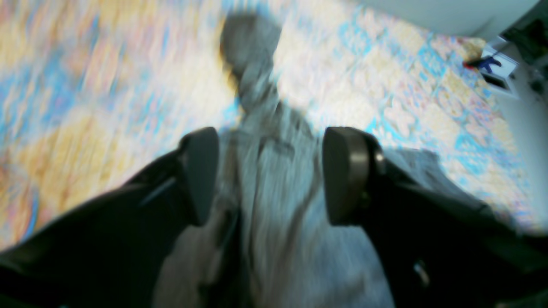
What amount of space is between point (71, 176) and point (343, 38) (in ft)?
1.67

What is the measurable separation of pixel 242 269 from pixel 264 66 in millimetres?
275

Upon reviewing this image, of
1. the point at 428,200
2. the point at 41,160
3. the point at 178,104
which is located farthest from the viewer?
the point at 178,104

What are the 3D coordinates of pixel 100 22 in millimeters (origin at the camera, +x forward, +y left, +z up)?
(321, 249, 188)

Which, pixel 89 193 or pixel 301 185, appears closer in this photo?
pixel 89 193

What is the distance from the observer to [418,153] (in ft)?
1.37

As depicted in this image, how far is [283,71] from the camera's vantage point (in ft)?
1.30

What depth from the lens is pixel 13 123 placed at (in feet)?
0.77

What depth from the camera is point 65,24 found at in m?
0.30

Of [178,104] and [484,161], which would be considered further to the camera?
[484,161]

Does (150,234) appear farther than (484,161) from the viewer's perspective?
No

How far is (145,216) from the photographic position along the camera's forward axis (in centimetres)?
6.6

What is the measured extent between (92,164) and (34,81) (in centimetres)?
12.5

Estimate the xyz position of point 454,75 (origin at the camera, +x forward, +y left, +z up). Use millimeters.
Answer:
(580, -443, 203)

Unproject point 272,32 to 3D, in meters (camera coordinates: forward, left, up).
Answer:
(0.370, 0.010, 0.198)

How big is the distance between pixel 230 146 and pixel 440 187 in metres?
0.36

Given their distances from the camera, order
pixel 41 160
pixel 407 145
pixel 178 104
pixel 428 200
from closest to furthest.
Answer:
pixel 428 200 → pixel 41 160 → pixel 178 104 → pixel 407 145

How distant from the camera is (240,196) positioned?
0.915 ft

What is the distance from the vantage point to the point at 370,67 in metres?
0.48

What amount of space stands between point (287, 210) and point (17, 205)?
0.862 feet

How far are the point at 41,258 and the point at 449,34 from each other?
35.27 inches

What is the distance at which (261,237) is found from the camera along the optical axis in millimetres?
266

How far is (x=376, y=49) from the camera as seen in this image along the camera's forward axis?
1.687 ft
